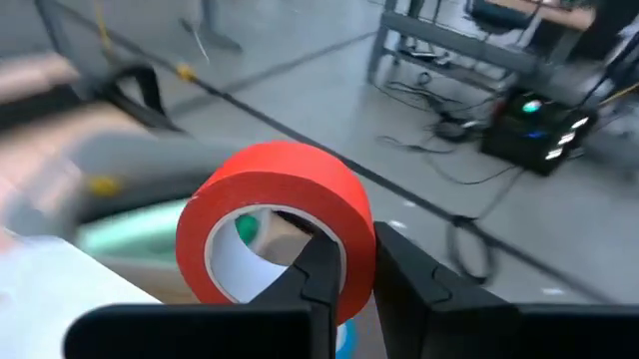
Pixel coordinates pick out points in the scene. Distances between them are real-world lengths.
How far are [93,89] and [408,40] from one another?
2886 mm

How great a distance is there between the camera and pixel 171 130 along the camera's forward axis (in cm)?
44.3

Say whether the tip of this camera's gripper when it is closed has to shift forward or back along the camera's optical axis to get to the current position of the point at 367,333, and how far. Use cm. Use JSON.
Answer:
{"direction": "forward", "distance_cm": 18.6}

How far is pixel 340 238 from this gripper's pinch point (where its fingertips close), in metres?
0.02

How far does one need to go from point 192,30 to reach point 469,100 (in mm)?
2611

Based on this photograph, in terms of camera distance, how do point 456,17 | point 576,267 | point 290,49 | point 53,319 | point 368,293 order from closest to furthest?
point 368,293 < point 53,319 < point 576,267 < point 456,17 < point 290,49

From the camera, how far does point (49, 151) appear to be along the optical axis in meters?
0.40

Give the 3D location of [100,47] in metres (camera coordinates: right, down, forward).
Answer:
(-1.720, -1.050, 2.495)

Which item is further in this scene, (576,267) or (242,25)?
(242,25)

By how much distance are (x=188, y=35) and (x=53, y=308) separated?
127.01 inches

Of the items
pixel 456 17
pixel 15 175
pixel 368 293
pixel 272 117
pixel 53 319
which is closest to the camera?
pixel 368 293

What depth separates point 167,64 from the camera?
98.02 inches

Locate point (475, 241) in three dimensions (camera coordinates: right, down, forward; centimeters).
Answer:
(78.9, 30.6, 164.0)

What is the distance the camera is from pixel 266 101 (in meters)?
2.32

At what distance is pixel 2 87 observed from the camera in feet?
1.51

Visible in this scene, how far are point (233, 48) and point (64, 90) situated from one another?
8.798 ft

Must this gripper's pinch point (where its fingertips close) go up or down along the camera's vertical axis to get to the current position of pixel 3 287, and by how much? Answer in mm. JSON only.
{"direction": "down", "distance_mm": 53}

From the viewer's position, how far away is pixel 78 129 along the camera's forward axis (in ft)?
1.45

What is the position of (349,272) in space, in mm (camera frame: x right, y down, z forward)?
(9, 27, 95)

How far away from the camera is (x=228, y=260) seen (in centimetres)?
11.4

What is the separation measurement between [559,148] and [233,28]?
9.944 ft

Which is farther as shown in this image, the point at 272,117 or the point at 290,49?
the point at 290,49

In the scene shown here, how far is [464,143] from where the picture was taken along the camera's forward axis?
7.613 feet

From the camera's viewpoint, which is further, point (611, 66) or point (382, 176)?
point (611, 66)

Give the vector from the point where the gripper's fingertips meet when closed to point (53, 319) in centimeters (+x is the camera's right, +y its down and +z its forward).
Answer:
(-21.7, 8.8, 13.7)

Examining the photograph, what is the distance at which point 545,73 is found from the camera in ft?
7.53

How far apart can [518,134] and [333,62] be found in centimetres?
168.0
